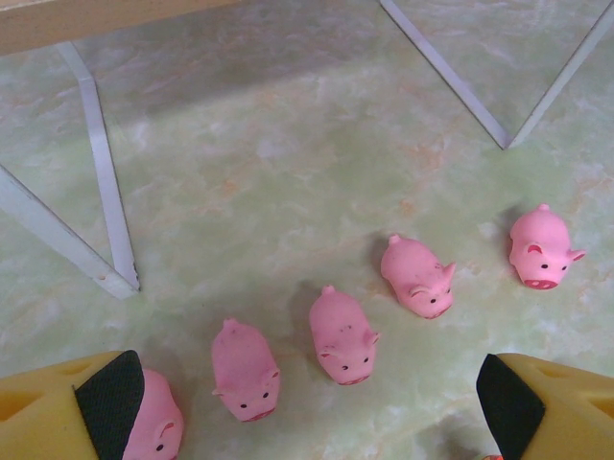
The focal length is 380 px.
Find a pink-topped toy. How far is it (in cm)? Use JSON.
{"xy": [542, 256], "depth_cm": 21.2}
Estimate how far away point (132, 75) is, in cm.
31.4
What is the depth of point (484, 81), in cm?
31.7
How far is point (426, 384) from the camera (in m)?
0.202
